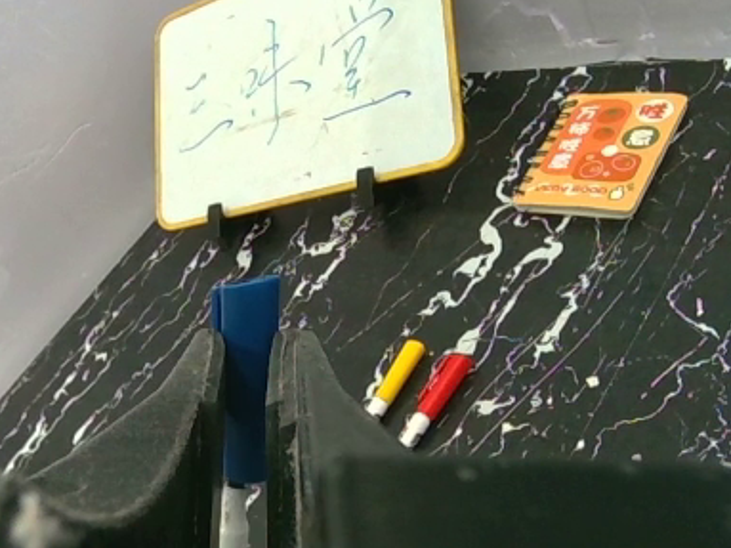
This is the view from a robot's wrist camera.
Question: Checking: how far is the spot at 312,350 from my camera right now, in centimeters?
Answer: 12.8 cm

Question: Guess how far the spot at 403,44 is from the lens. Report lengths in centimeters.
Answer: 56.2 cm

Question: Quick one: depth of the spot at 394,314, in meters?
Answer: 0.495 m

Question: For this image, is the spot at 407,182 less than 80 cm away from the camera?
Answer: yes

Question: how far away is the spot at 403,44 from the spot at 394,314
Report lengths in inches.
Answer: 8.2 in

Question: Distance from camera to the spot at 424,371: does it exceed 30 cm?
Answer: yes

